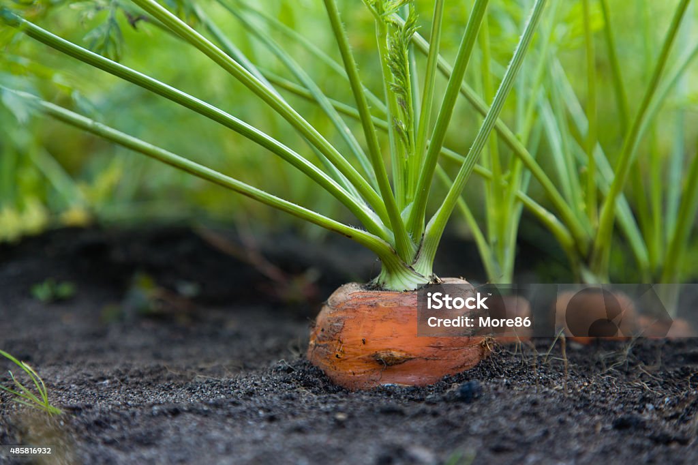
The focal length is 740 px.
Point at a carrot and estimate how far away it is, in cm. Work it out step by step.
Pixel: (384, 341)
Edge pixels: (312, 329), (485, 356)
Size in pixels = √((485 − 312)² + (356 − 329)²) = 175 px
Real size ≈ 4.5 cm
Distance from the camera = focal length × real size / size in pixels = 740 × 4.5 / 175 = 19.0 cm
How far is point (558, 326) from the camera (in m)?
0.24
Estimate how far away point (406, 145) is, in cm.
19.3
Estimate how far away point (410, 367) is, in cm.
18.9
